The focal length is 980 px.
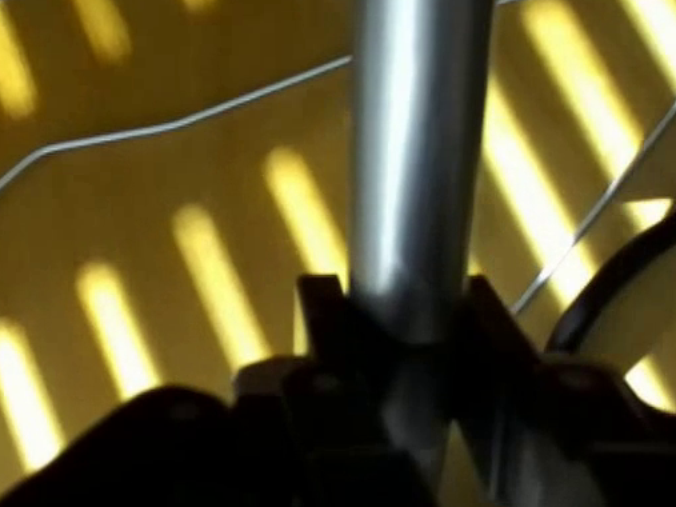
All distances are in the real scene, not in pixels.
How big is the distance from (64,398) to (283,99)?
3.85 inches

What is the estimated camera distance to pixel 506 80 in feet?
0.893

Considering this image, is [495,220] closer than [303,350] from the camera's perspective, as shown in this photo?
No

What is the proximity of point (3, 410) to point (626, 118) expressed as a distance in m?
0.181

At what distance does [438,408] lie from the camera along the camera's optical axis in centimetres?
16.0

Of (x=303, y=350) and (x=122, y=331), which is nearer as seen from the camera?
(x=303, y=350)

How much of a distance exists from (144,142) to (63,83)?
0.028 meters

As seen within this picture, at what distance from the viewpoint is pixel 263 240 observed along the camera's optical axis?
25.5 cm

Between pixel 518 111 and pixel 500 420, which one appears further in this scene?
pixel 518 111

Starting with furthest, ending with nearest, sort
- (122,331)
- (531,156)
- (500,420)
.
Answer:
(531,156), (122,331), (500,420)

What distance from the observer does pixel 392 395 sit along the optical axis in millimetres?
157

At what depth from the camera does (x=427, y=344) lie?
0.156 metres

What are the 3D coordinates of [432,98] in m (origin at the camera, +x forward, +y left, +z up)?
(0.135, -0.013, 0.021)

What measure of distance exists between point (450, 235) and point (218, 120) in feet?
0.422

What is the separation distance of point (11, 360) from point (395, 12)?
157mm

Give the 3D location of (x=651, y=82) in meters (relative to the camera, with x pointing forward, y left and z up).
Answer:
(0.275, -0.084, 0.047)

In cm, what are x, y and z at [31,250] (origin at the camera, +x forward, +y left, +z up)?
(25.0, 8.1, 0.1)

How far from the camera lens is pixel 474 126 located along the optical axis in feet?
0.461

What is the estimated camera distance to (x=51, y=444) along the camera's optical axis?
0.787 feet

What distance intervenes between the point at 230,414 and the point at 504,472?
0.044 meters

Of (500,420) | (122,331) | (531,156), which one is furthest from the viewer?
(531,156)

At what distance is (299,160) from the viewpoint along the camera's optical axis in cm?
26.1

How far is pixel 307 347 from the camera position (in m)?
0.147
